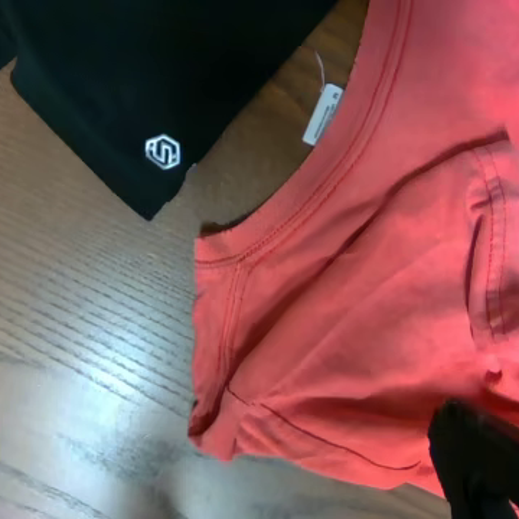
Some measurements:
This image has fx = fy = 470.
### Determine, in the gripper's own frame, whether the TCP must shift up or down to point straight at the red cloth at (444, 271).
Down.

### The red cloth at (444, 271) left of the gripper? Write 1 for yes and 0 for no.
0

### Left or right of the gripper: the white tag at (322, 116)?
Right.

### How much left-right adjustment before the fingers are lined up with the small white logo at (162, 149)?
2.5 cm to the left.

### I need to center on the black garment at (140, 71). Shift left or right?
Left.

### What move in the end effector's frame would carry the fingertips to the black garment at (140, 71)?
3.6 cm to the left, 5.4 cm up, 18.0 cm forward.

